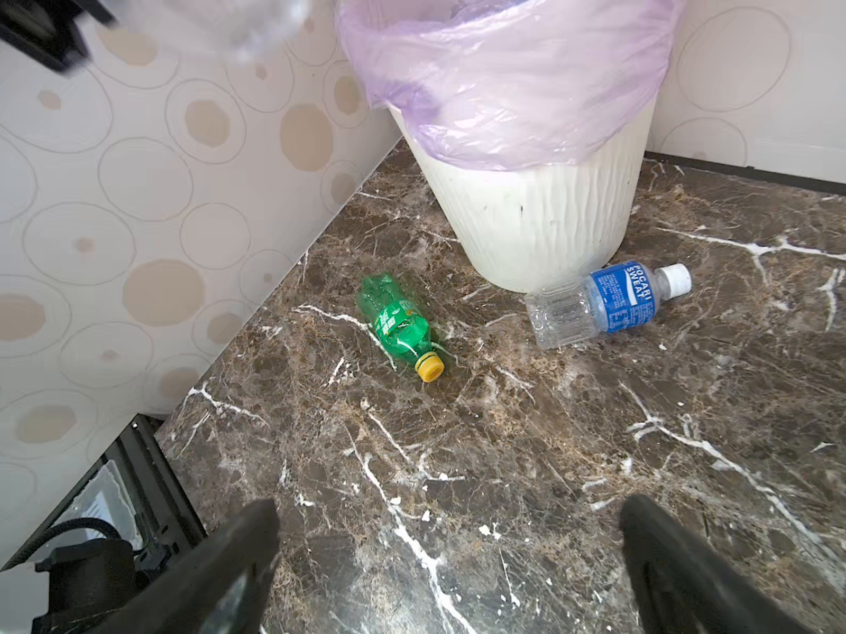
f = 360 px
TCP to the yellow cap at 430,368 along tool axis ... 273mm.
side shift to align with the yellow cap at 430,368 ... 18mm left.
